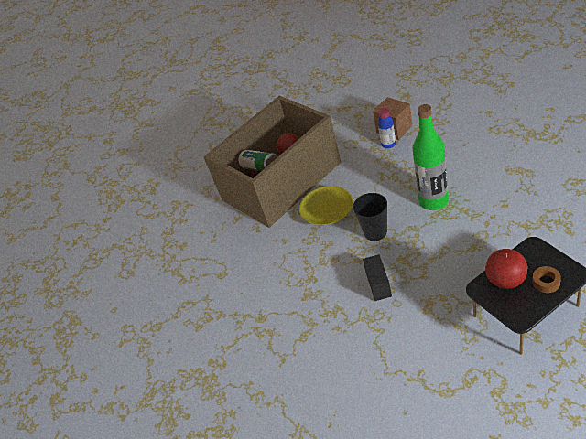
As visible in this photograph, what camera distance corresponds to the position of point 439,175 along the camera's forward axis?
1.586 m

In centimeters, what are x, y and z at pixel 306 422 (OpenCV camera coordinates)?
(2.8, 42.1, 135.1)

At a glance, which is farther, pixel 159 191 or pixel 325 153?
pixel 159 191

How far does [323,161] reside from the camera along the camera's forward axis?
1.816m

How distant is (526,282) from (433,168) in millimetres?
369

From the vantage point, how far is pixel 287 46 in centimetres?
237.5

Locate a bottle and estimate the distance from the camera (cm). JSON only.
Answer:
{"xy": [429, 164], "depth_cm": 155.6}

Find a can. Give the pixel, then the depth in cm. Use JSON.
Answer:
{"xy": [255, 159], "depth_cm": 174.3}

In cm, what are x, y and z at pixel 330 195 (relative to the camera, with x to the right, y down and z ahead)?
(10.4, -6.6, 177.9)

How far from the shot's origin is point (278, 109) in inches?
74.00

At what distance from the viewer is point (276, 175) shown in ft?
5.553

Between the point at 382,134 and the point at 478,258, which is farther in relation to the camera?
the point at 382,134

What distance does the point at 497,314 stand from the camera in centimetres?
130.1

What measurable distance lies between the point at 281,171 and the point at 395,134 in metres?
0.388

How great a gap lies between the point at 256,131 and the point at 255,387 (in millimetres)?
749

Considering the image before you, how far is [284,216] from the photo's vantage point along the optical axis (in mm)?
1778

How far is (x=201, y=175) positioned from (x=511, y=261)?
1.012m

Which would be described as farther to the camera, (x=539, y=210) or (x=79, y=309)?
(x=79, y=309)

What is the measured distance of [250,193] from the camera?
1695 mm
